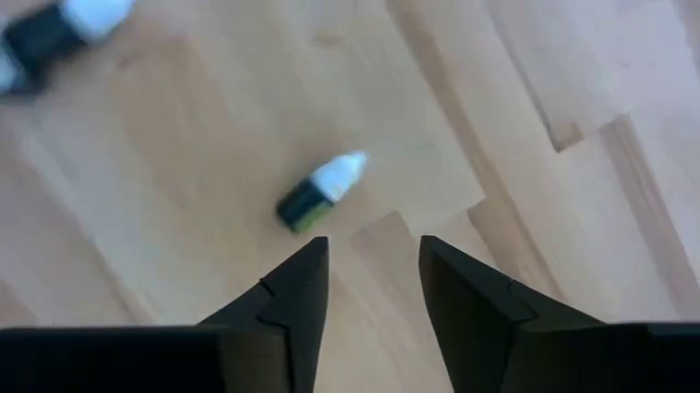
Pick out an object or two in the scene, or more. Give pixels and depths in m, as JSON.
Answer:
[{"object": "white cap", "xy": [339, 174], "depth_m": 0.167}]

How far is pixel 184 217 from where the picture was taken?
171mm

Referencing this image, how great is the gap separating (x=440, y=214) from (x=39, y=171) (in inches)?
7.53

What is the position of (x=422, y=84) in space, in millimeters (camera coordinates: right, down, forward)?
(36, -54, 173)

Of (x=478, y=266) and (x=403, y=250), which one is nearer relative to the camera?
(x=478, y=266)

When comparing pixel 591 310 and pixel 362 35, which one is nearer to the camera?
pixel 362 35

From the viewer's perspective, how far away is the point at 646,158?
190 millimetres

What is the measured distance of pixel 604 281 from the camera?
0.198 meters

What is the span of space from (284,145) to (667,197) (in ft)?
0.688

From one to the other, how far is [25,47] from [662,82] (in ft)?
0.973

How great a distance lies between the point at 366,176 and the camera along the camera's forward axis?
177mm

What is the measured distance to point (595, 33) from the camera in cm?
17.7

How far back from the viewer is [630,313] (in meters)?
0.203

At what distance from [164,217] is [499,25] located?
0.614 ft

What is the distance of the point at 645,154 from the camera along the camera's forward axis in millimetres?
190

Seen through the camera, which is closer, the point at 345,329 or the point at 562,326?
the point at 562,326

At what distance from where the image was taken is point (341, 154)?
0.174 m

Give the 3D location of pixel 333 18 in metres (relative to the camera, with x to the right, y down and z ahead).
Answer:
(-0.007, -0.082, 0.165)
